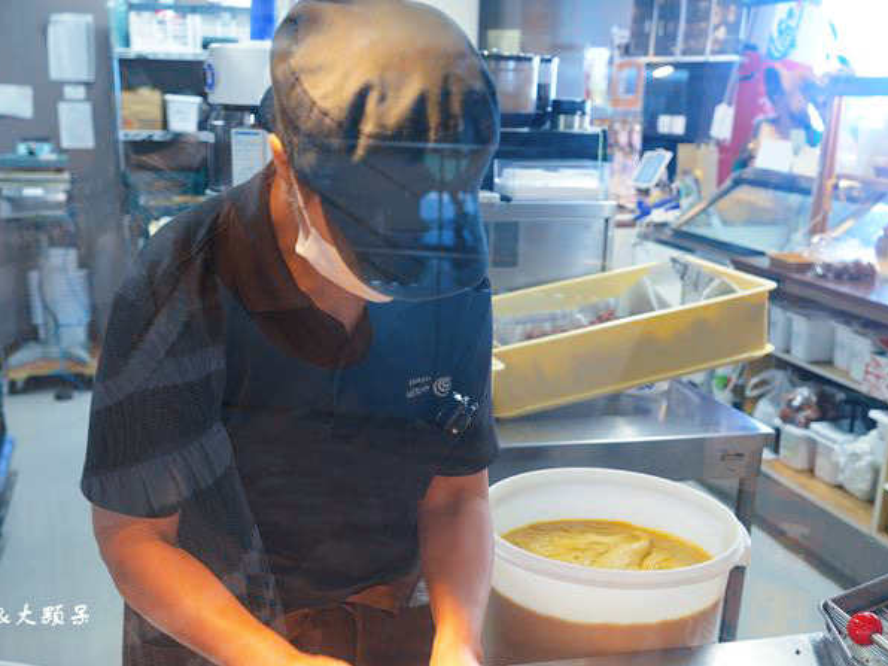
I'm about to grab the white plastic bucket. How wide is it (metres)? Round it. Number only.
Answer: 0.3
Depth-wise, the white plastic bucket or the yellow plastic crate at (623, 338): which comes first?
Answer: white plastic bucket
